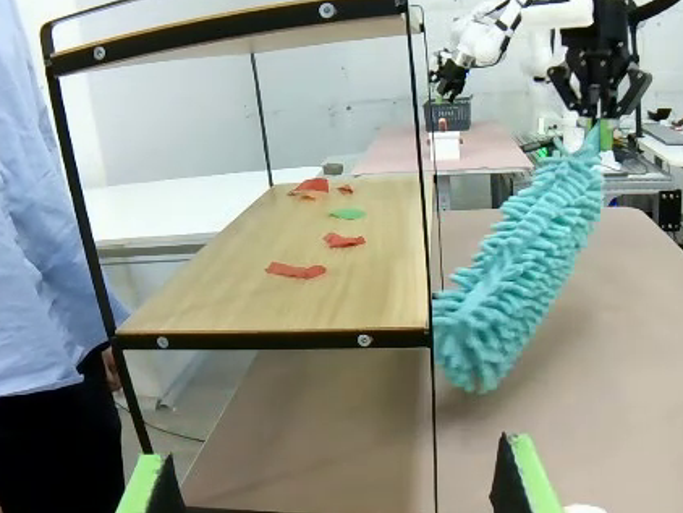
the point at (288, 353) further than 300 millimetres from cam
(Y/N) Y
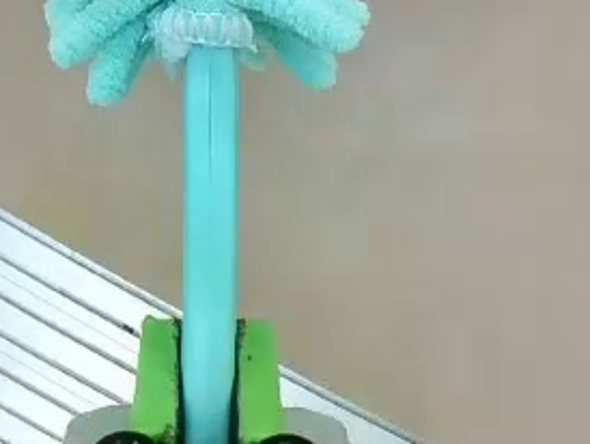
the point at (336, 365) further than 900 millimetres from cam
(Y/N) N
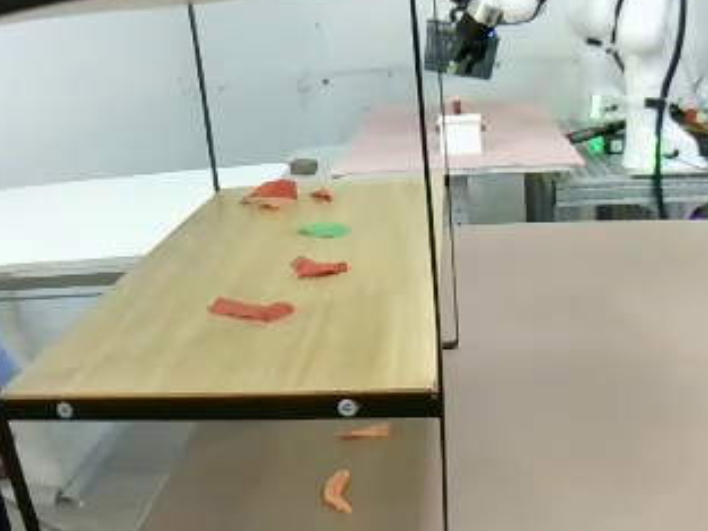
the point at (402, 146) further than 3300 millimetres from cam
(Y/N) N
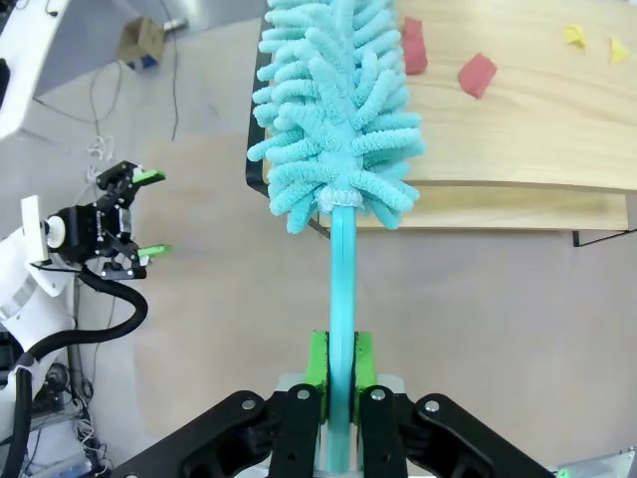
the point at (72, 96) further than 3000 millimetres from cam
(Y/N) N
